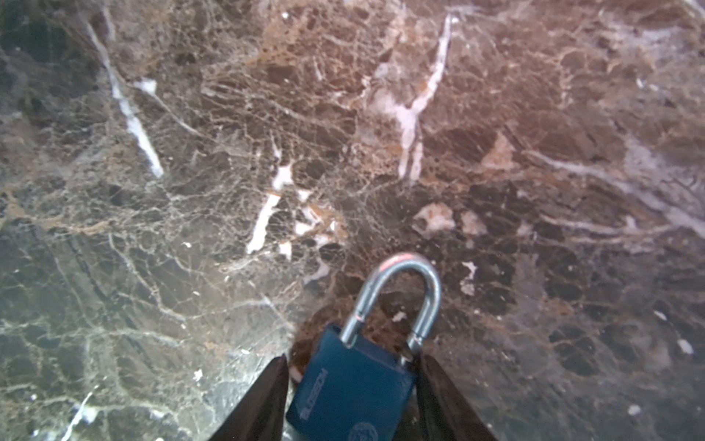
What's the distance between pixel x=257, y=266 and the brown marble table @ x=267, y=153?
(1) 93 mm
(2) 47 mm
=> 2
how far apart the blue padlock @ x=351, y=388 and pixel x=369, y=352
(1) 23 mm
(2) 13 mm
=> 2
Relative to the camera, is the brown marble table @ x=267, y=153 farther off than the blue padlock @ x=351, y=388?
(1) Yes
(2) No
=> 1
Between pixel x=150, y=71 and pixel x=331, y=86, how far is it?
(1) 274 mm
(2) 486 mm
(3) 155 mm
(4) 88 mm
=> 4
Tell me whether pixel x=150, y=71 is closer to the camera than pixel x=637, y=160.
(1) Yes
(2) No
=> 2
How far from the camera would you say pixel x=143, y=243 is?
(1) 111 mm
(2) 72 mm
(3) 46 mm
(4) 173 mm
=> 1
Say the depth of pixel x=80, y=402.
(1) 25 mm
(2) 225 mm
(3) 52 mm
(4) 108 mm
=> 4
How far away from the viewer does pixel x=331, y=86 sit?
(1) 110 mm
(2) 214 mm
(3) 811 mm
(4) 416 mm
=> 1
